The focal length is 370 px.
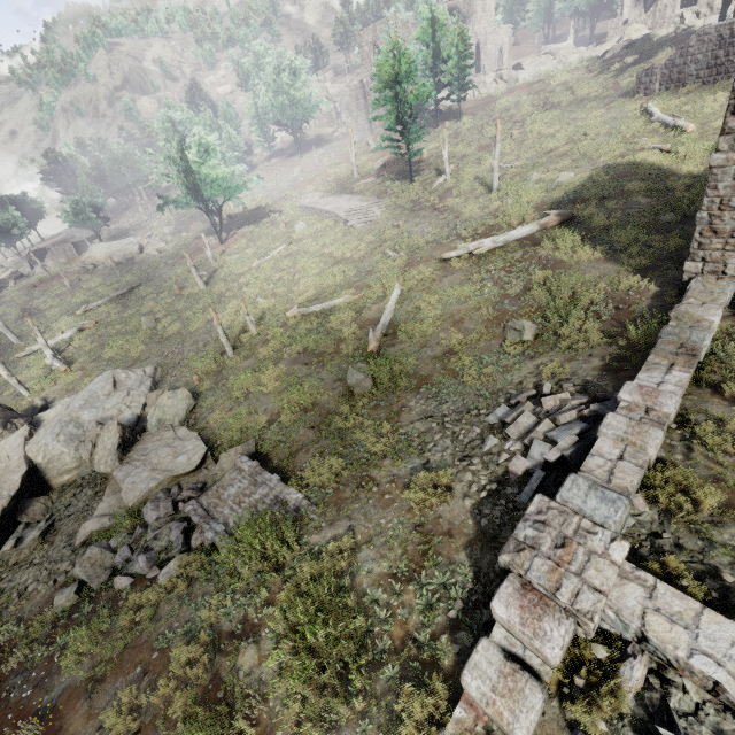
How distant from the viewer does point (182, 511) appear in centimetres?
996

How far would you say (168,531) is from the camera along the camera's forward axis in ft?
31.1

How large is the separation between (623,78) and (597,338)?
103 ft

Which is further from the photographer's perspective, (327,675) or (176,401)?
(176,401)

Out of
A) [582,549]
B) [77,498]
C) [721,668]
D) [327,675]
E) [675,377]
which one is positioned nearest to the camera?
[721,668]

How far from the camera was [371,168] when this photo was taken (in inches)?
1575

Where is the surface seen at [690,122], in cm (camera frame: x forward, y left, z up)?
(1944, -1710, 1297)

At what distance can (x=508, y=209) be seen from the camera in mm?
17422

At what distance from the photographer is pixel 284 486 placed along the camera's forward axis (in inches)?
368

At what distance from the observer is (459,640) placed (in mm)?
5570

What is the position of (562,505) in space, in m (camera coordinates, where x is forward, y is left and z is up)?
(5.66, -3.00, -2.13)

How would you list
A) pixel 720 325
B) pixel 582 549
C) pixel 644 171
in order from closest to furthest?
pixel 582 549, pixel 720 325, pixel 644 171

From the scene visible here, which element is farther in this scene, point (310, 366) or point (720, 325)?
point (310, 366)

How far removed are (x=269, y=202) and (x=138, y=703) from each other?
155 feet

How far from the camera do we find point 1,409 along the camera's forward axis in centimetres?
1709

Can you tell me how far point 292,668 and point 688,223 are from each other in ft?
57.2

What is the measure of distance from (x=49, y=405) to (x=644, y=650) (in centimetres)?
2494

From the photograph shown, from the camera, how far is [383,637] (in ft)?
19.6

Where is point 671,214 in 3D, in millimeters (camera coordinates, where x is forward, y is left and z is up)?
(13242, -10945, 5524)

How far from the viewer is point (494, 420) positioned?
29.2 feet

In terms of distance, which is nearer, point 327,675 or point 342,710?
point 342,710

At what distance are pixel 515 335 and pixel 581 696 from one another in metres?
8.83

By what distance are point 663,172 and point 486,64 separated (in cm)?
5650
